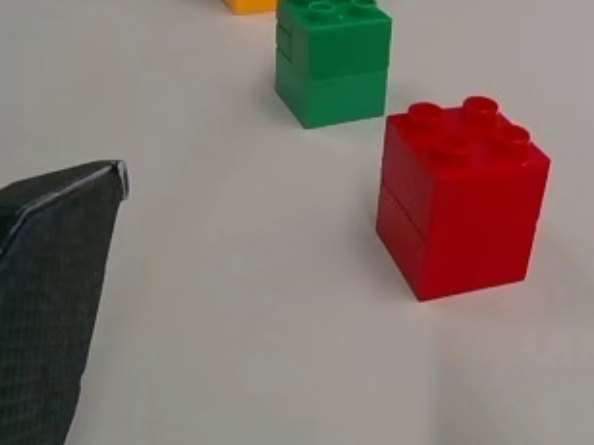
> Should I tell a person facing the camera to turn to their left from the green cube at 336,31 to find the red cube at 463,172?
yes
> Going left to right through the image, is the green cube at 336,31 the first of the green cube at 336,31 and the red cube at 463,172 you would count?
yes
